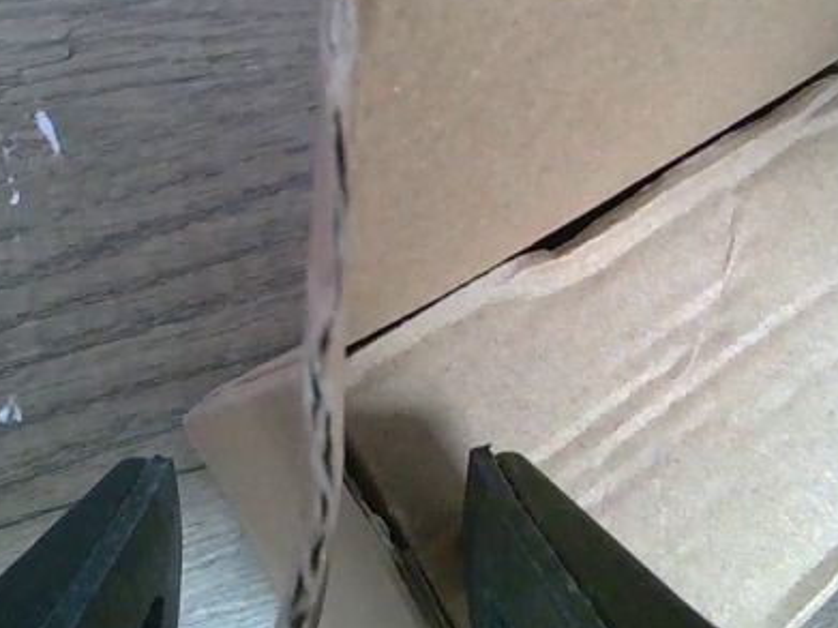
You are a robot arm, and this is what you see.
[request] does the gripper need to shift left to line up with the plain brown cardboard paper box @ (749, 363)
Answer in JSON.
[reply] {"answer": false}
[request] Looking down the gripper's axis, how far ahead of the tips is the plain brown cardboard paper box @ (749, 363), in mm? No need to be exact. Answer in JSON.
[reply] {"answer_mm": 19}
[request] From the hand camera, give the plain brown cardboard paper box @ (749, 363)'s vertical offset from the gripper centerline. I need it in mm. No need to be exact. Answer in JSON. Positive means up.
[reply] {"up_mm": 6}
